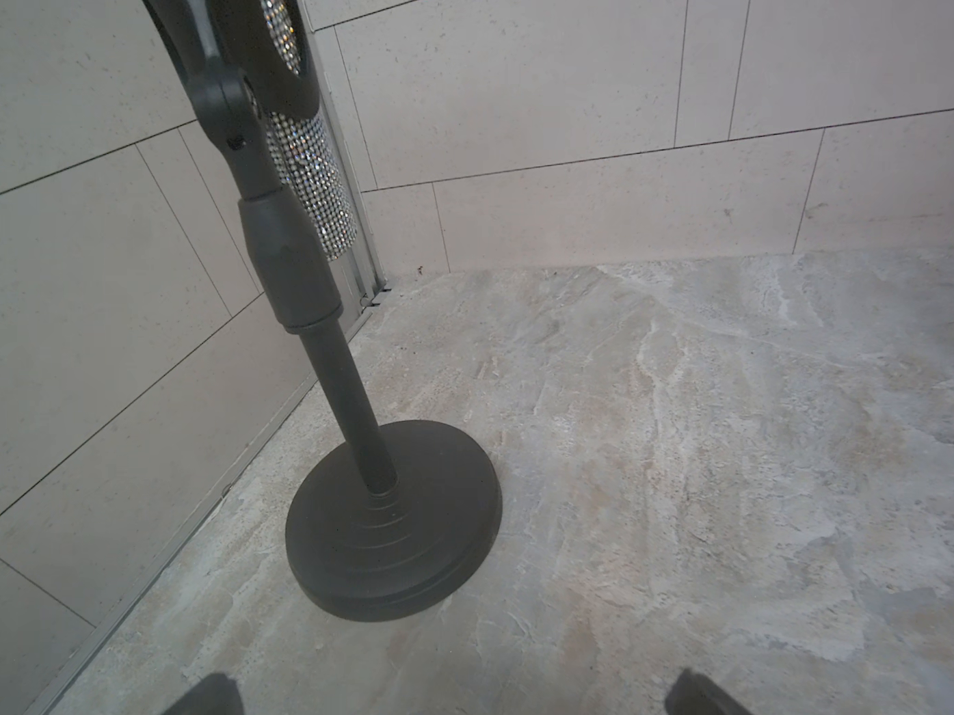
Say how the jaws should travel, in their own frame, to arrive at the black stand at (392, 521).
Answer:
Left: 1.3 inches, then down: 1.9 inches, then forward: 4.5 inches.
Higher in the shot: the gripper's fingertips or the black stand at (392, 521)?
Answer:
The black stand at (392, 521).
